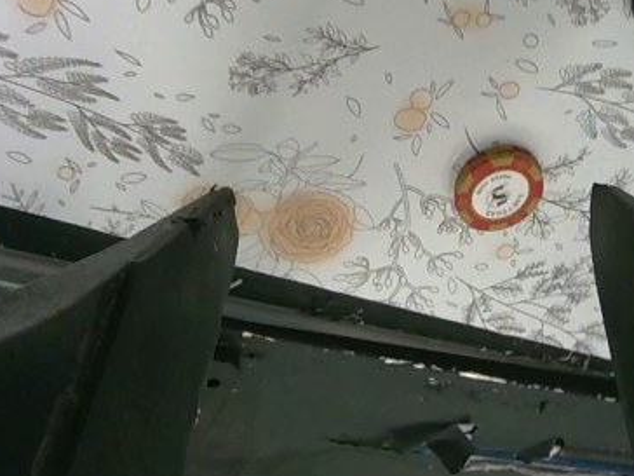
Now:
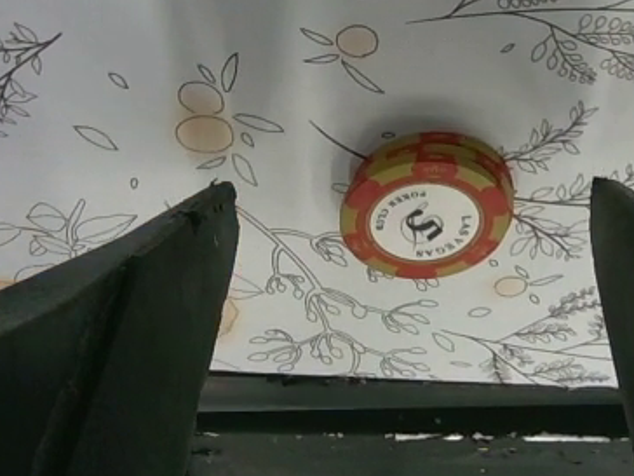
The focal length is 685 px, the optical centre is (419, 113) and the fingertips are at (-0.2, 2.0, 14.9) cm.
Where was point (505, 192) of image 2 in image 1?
[542, 186]
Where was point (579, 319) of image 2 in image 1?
[528, 282]
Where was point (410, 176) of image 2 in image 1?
[509, 165]
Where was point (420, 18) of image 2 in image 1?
[541, 86]
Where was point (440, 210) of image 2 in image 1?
[511, 189]
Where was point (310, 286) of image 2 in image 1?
[403, 229]
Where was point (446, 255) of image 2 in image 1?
[500, 217]
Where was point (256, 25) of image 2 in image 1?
[471, 69]
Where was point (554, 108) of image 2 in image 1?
[573, 148]
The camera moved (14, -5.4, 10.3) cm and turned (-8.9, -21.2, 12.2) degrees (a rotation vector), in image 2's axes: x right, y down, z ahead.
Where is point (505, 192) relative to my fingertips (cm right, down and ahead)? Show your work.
Same point in image 1: (542, 186)
Lens distortion: small
With the camera's turn undone = (542, 186) rotated by (8.9, 21.2, -12.2) degrees = (838, 20)
Parallax in x = 838 - 505 = 333 px
Pixels from centre = 838 - 419 = 419 px
Depth = (focal length · move right - pixels from centre · move ahead) / parallax = (685 · 14 - 419 · 10.3) / 333 = (9590 - 4315.7) / 333 = 5274.3 / 333 = 15.8 cm
Right of the camera = (x - centre x) · depth / focal length = (505 - 419) · 15.8 / 685 = 2.0 cm
Down from the camera = (y - centre y) · depth / focal length = (192 - 113) · 15.8 / 685 = 1.8 cm
From the fingertips = (right, down, depth) - fingertips = (2.0, 1.8, 15.8) - (-0.2, 2.0, 14.9) = (2.2, -0.2, 0.9) cm
Between the fingers? maybe
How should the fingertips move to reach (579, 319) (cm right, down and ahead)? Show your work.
Same point in image 1: (528, 282)
Lens distortion: small
With the camera's turn undone = (528, 282) rotated by (8.9, 21.2, -12.2) degrees = (838, 129)
Parallax in x = 838 - 579 = 259 px
Pixels from centre = 838 - 419 = 419 px
Depth = (focal length · move right - pixels from centre · move ahead) / parallax = (685 · 14 - 419 · 10.3) / 259 = (9590 - 4315.7) / 259 = 5274.3 / 259 = 20.4 cm
Right of the camera = (x - centre x) · depth / focal length = (579 - 419) · 20.4 / 685 = 4.8 cm
Down from the camera = (y - centre y) · depth / focal length = (319 - 113) · 20.4 / 685 = 6.1 cm
From the fingertips = (right, down, depth) - fingertips = (4.8, 6.1, 20.4) - (-0.2, 2.0, 14.9) = (5.0, 4.1, 5.5) cm
Between the fingers? no
